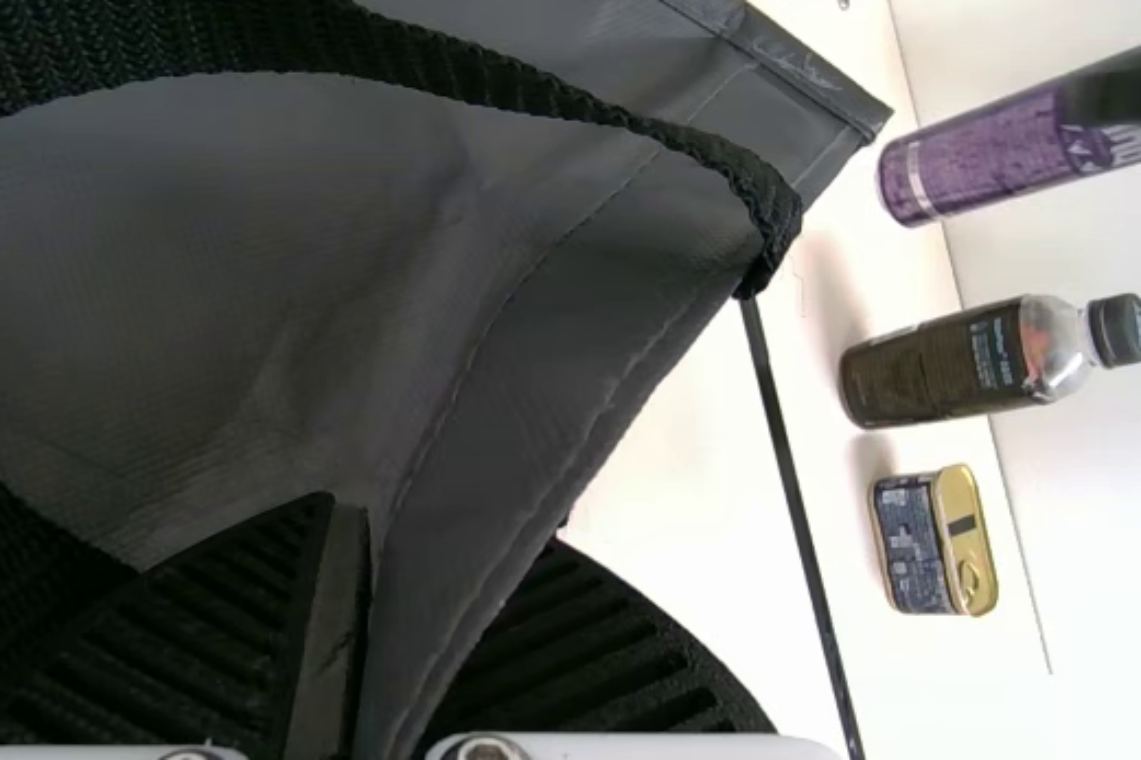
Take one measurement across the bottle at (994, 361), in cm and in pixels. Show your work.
Real size ≈ 6.3 cm
Edges: (985, 304), (1003, 408)
Size in pixels = √((1003 − 985)² + (408 − 304)²) = 106 px
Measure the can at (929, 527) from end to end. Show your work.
Real size ≈ 9.2 cm
Edges: (919, 474), (947, 613)
Size in pixels = √((947 − 919)² + (613 − 474)²) = 142 px
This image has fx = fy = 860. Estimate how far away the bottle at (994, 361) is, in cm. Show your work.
Depth = focal length × real size ÷ size in pixels = 860 × 6.3 ÷ 106 = 51.1 cm
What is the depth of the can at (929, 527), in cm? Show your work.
Depth = focal length × real size ÷ size in pixels = 860 × 9.2 ÷ 142 = 55.7 cm
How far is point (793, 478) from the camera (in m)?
0.533
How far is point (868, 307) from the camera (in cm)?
61.9
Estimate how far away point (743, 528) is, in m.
0.495
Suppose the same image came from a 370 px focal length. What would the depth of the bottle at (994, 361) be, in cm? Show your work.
Depth = focal length × real size ÷ size in pixels = 370 × 6.3 ÷ 106 = 22.0 cm
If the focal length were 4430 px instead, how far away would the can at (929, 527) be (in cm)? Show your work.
Depth = focal length × real size ÷ size in pixels = 4430 × 9.2 ÷ 142 = 287.0 cm
